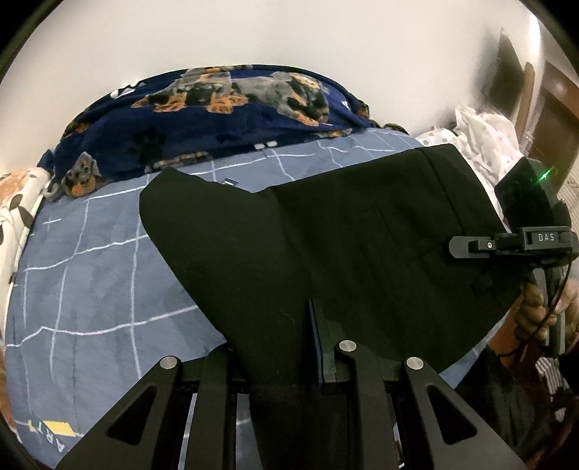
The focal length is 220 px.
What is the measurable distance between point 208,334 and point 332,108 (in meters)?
0.505

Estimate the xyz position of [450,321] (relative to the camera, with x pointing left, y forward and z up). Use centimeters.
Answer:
(-11.6, 12.4, -5.6)

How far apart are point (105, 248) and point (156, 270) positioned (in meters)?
0.103

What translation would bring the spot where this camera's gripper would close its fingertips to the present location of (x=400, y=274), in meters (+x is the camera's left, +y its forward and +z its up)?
(-0.076, 0.010, 0.014)

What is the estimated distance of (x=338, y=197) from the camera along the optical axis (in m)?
0.168

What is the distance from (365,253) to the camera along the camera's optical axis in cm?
14.7

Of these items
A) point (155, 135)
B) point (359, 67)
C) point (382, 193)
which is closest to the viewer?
point (382, 193)

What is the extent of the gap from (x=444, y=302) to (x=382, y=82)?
0.802 meters

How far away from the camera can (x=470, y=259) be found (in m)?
0.137

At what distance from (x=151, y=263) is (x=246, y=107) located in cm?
31.7

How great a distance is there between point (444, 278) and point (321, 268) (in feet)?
0.314

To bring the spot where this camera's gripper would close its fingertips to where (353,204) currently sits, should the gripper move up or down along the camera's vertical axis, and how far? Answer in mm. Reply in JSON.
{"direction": "up", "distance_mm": 66}

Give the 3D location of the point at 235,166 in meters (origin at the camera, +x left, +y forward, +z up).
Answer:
(0.098, 0.372, 0.140)

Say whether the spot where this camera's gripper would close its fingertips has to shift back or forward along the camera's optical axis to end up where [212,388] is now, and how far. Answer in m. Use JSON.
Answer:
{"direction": "back", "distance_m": 0.075}

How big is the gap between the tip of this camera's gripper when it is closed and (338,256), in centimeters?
4.5

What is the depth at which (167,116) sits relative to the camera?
0.305 metres

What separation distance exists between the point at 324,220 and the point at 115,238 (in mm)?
286

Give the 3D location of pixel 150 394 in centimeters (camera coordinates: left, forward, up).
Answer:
(4.7, 5.2, -5.1)

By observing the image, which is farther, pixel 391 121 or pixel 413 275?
pixel 391 121

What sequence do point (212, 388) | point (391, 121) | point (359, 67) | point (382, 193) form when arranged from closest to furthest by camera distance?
point (212, 388) → point (382, 193) → point (359, 67) → point (391, 121)

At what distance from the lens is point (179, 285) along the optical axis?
22.3 cm

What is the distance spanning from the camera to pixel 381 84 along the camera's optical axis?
59.5cm

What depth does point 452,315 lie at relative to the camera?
125 mm

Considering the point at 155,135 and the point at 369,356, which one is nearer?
the point at 369,356

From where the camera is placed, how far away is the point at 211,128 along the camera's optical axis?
0.343 metres

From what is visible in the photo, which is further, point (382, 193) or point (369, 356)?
point (382, 193)

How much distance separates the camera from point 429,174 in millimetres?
158
